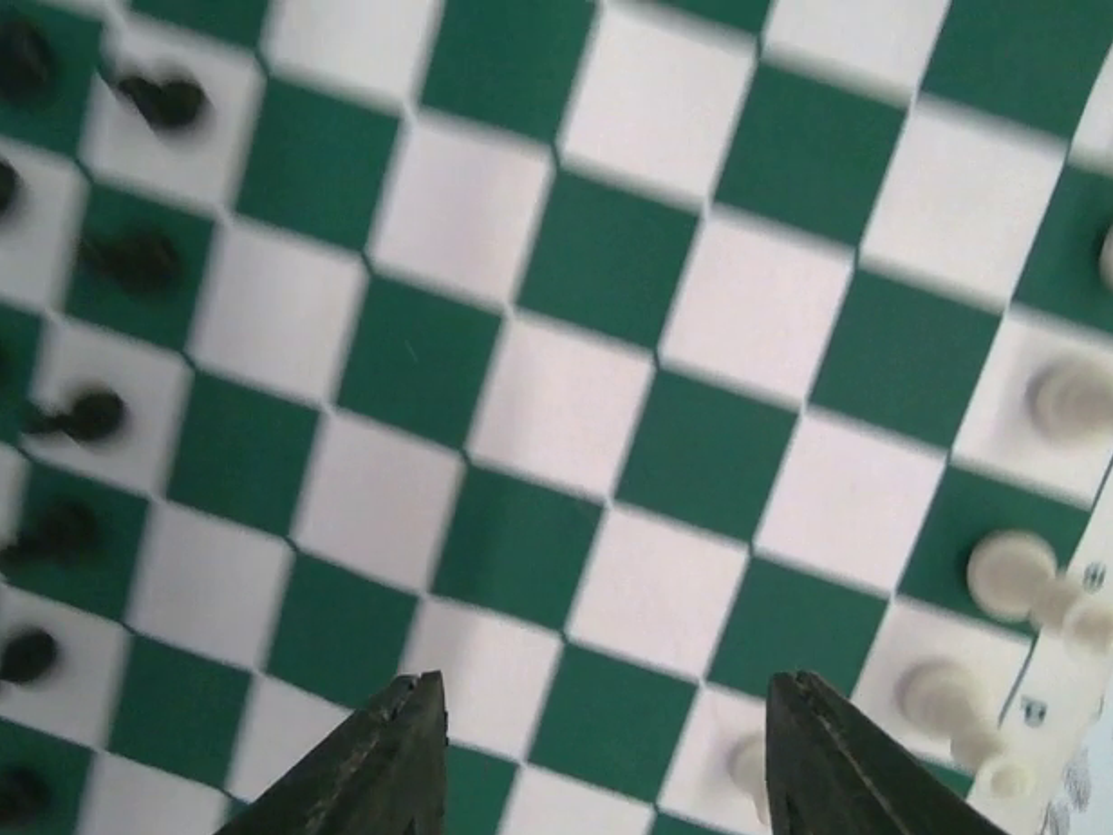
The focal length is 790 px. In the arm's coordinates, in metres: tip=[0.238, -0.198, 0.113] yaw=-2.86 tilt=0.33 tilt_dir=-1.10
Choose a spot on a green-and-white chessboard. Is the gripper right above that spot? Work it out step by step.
Green-and-white chessboard: at (598, 338)
Spot straight below the gripper: (629, 524)
Gap right in the picture ≈ -0.007 m
Gap up in the picture ≈ 0.046 m
Picture right, in the arm's axes = (cos(yaw), sin(yaw)) = (cos(-2.86), sin(-2.86)) = (-0.961, -0.278)
Picture up, in the arm's axes = (-sin(yaw), cos(yaw)) = (0.278, -0.961)
Move = gap right × picture right + gap up × picture up = -0.007 × (-0.961, -0.278) + 0.046 × (0.278, -0.961) = (0.020, -0.042) m
Goal = tip + move = (0.238, -0.198) + (0.020, -0.042) = (0.258, -0.240) m
Distance to move = √(0.020² + (-0.042)²) = 0.047 m
Lined up (within 0.02 m)? 0.047 ≥ 0.02, so no
